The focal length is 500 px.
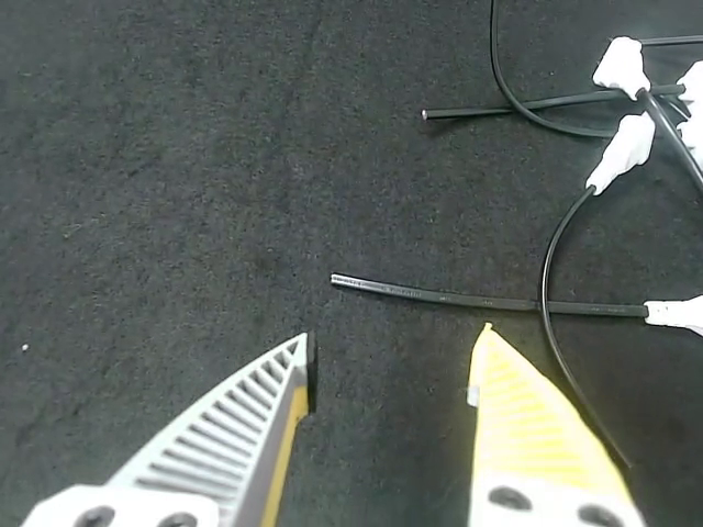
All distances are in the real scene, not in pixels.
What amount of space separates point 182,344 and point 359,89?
0.152 metres

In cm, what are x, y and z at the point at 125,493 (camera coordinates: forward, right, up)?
(7.4, -3.1, -3.5)

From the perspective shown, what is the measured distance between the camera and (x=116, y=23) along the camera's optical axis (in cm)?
27.4

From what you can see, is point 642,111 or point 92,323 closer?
point 92,323

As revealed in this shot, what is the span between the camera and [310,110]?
250 mm

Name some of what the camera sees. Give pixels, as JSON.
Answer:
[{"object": "thin black cord", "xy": [482, 301]}]

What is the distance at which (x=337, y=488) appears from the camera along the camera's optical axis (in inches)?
7.00

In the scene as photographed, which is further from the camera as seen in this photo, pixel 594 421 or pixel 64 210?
pixel 64 210

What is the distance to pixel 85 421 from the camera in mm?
187

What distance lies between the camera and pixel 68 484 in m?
0.178

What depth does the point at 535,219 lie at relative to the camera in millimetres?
226

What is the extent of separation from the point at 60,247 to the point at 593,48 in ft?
0.932

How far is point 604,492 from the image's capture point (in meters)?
0.079

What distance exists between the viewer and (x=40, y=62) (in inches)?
10.32

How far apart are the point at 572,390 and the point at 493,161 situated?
10.8 centimetres

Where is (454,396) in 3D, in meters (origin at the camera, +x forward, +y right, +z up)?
(0.192, 0.044, -0.053)

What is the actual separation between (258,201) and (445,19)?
15.1 centimetres
